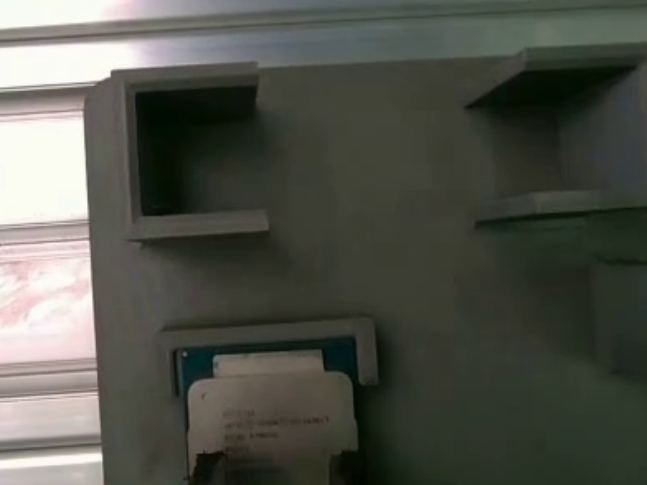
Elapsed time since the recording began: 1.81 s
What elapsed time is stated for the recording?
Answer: 1.81 s
Give me the range from the camera to the cpu seen at column 268, row 423. Report lengths in cm.
Answer: 16.8 cm
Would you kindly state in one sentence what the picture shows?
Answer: The picture shows a grey panel with raised, bracket-like frames, one of which surrounds a computer processor with a metal lid, set against a ribbed metallic surface.
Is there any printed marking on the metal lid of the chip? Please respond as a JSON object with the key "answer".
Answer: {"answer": "yes"}
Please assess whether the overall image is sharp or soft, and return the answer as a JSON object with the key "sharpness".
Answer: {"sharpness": "soft"}
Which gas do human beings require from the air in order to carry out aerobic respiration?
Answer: Human beings require oxygen for aerobic respiration.
